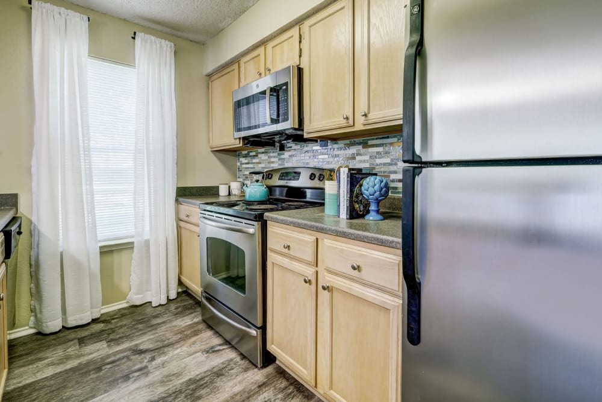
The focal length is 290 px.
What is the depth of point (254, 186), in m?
2.27
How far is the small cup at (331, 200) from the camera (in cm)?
160.2
